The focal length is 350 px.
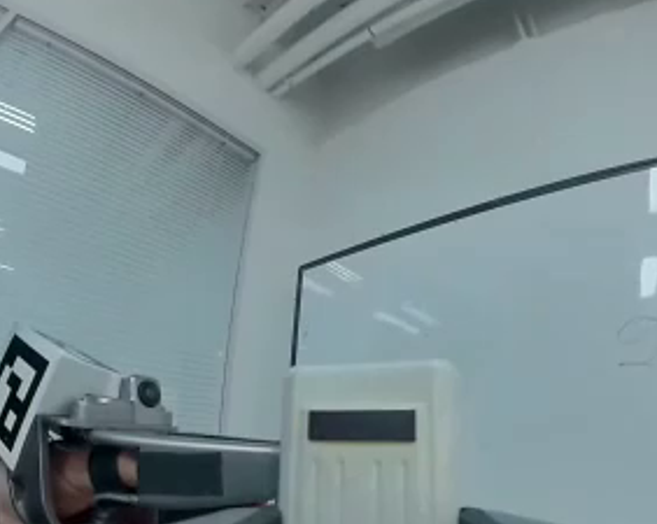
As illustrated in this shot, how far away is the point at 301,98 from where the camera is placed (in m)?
1.872

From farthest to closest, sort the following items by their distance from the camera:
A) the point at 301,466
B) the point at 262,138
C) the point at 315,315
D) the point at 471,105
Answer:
the point at 262,138 > the point at 471,105 > the point at 315,315 > the point at 301,466

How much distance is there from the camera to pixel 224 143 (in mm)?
1475

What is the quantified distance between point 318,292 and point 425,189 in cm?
57.9

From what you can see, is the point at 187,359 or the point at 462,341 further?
the point at 187,359

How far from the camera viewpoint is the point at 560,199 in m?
0.613

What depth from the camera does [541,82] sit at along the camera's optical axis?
1.088 m

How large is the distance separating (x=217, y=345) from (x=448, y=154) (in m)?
1.077

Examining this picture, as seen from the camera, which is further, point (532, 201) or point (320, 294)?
point (320, 294)

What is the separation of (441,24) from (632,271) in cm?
164.1

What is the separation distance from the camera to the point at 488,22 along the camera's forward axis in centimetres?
139.2

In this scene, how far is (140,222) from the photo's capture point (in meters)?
1.155

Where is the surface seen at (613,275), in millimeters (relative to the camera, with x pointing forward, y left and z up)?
(494, -484, -4)

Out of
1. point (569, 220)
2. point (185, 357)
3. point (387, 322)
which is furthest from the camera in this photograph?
point (185, 357)

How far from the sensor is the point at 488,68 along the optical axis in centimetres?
128.3

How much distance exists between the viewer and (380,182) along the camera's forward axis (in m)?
1.428

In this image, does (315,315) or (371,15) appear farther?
(371,15)

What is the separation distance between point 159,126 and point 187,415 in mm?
1049

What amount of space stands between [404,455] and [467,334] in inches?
24.35

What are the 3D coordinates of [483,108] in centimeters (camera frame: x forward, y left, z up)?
(121.9, -55.3, 58.8)

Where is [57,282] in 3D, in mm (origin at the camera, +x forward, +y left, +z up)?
(925, 801, -30)

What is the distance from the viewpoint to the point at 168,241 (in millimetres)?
1205

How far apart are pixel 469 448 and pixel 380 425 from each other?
1.931 feet
